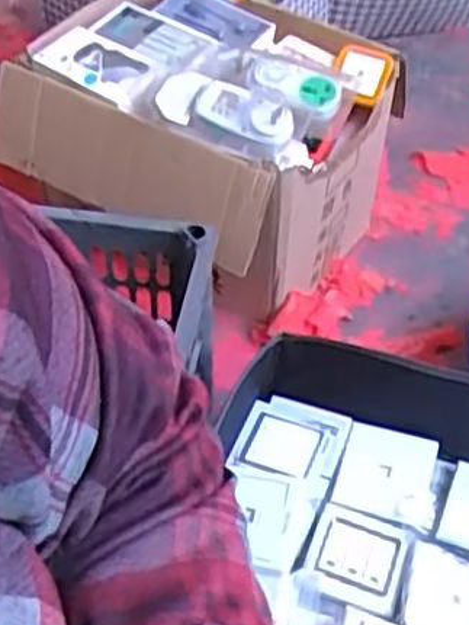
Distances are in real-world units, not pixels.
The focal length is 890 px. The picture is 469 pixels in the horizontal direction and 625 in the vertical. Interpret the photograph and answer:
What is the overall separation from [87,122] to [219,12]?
250mm

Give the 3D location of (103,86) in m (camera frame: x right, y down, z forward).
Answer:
(-0.150, -0.260, 1.012)

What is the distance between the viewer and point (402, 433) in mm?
900

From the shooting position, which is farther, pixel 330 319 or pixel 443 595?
pixel 330 319

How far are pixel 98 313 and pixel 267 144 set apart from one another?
65.7cm

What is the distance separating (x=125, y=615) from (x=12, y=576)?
46 millimetres

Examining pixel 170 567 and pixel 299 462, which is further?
pixel 299 462

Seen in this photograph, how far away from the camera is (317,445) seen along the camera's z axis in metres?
0.877

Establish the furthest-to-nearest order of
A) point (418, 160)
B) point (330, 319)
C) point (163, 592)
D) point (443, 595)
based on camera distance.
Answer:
point (418, 160) → point (330, 319) → point (443, 595) → point (163, 592)

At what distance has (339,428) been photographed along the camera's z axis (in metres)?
0.910

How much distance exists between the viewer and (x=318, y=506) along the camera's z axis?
871 millimetres

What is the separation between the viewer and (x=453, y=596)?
2.647ft

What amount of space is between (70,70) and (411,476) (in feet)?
1.953

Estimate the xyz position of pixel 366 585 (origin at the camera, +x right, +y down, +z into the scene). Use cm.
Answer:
(11.6, 23.9, 80.9)

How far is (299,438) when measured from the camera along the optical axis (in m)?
0.882

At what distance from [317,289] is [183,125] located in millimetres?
299

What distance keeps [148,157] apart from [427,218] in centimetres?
46.6

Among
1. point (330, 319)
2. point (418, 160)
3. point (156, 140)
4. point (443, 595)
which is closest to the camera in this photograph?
point (443, 595)

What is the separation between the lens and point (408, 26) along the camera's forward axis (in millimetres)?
1648

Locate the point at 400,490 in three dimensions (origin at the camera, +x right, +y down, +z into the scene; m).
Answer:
(0.158, 0.169, 0.872)

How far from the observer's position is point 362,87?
1.080 metres

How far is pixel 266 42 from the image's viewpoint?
1158mm

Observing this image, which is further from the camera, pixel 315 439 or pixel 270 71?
pixel 270 71
